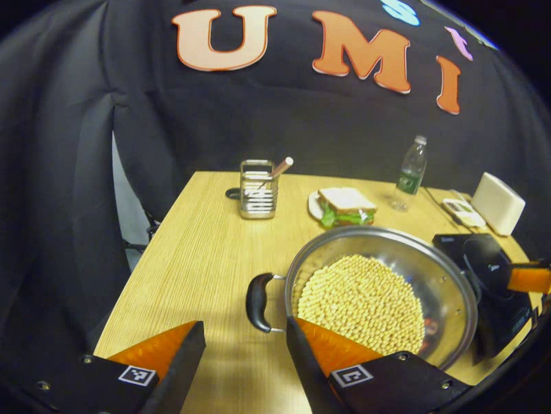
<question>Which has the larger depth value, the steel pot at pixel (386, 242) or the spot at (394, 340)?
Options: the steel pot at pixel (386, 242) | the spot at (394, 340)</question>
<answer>the steel pot at pixel (386, 242)</answer>
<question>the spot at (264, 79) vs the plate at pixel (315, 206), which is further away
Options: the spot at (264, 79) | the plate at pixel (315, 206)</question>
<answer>the spot at (264, 79)</answer>
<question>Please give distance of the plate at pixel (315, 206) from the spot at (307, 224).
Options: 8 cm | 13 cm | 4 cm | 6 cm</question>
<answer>6 cm</answer>
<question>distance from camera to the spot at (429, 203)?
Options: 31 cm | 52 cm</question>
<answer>52 cm</answer>
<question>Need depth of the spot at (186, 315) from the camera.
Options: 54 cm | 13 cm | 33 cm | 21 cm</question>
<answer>21 cm</answer>
